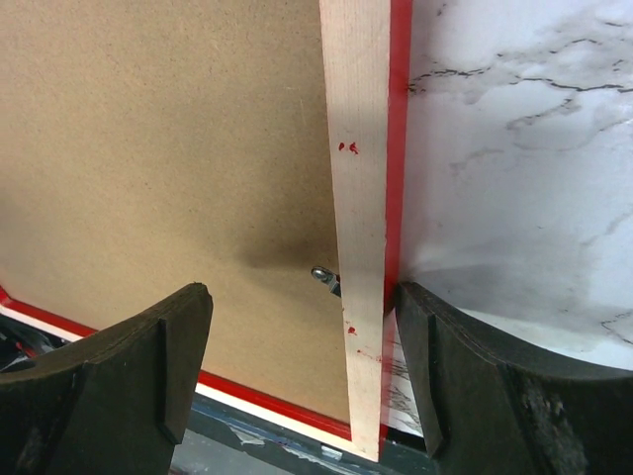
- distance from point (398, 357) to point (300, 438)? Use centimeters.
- 15.7 centimetres
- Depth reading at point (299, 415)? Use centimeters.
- 23.1 centimetres
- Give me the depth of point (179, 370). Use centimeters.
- 11.4 centimetres
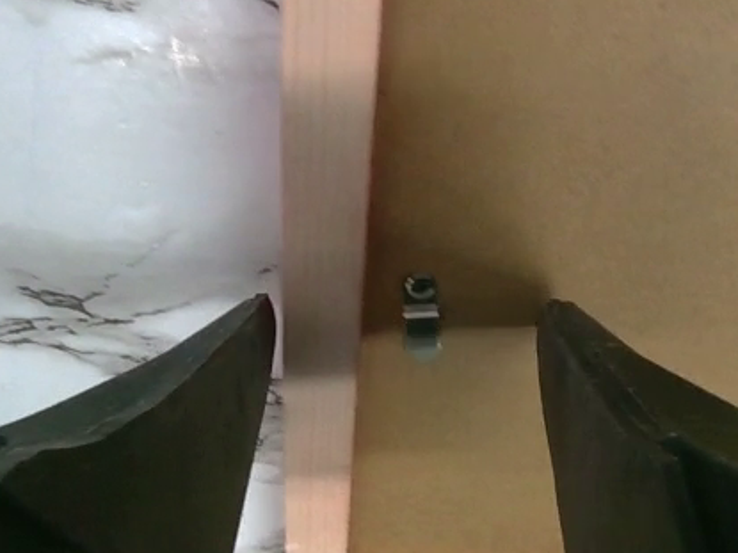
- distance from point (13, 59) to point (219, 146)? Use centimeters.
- 4.1 centimetres
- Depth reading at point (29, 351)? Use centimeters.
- 17.7 centimetres
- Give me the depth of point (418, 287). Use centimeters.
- 15.6 centimetres
